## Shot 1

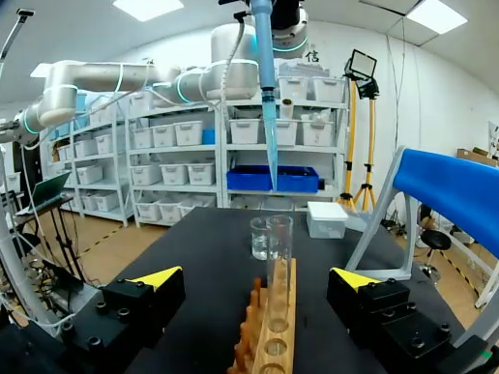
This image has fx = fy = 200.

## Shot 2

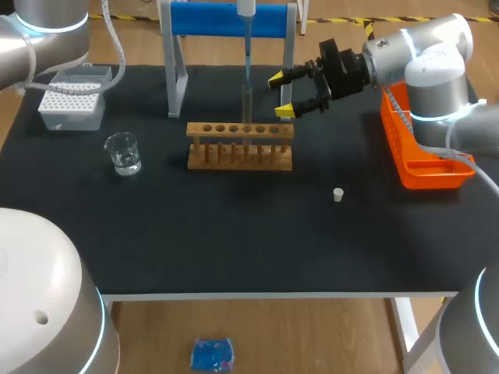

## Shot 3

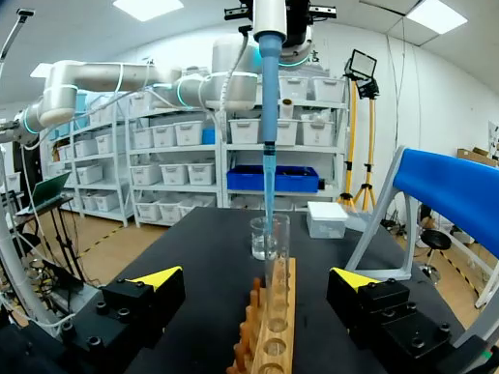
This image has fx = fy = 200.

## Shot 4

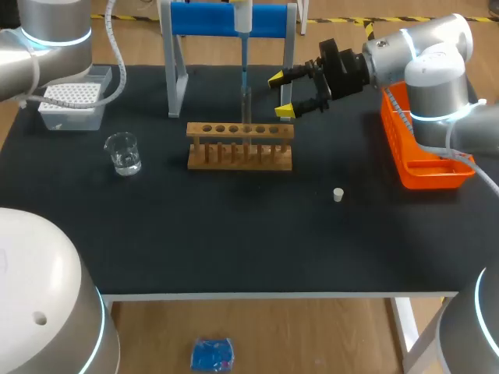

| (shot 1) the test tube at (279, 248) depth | 0.5 feet |
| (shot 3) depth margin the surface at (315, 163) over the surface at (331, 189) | 1.4 feet |
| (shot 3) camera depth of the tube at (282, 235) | 0.5 feet |
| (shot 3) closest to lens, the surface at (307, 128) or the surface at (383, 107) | the surface at (307, 128) |
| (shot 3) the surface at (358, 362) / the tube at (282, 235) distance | 0.8 feet |
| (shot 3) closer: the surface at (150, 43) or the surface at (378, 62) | the surface at (378, 62) |
